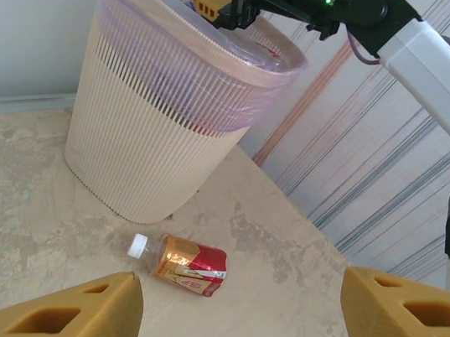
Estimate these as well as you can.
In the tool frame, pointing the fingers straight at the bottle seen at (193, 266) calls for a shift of 58 millimeters left and 233 millimeters down.
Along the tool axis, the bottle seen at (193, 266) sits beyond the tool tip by 253 millimeters.
